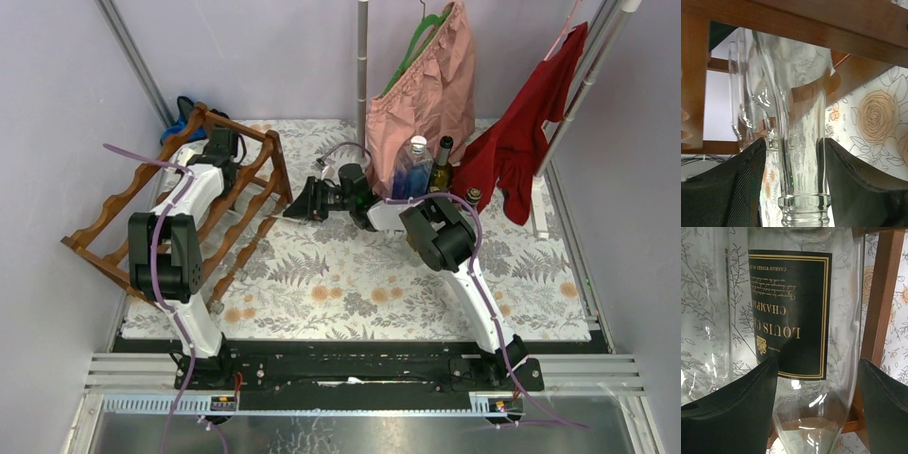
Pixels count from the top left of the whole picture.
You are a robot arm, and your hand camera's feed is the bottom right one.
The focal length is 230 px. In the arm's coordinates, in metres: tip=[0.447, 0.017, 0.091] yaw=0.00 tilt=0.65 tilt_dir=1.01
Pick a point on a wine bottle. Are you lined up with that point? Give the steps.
Wine bottle: pixel (790, 311)
Where the gripper would land if lowered vertically: (814, 358)
Offset right in the picture ≈ -0.014 m
Offset up in the picture ≈ 0.033 m
Picture right, in the arm's axes = (cos(yaw), sin(yaw)) = (cos(0.00), sin(0.00)) = (1.000, 0.000)
Picture up, in the arm's axes = (-sin(yaw), cos(yaw)) = (0.000, 1.000)
Move = offset right × picture right + offset up × picture up = -0.014 × (1.000, 0.000) + 0.033 × (0.000, 1.000) = (-0.014, 0.033) m
New position = tip + move = (0.447, 0.017) + (-0.014, 0.033) = (0.433, 0.050) m
Distance to move = √((-0.014)² + 0.033²) = 0.036 m
Lined up (within 0.02 m)? 0.036 ≥ 0.02, so no
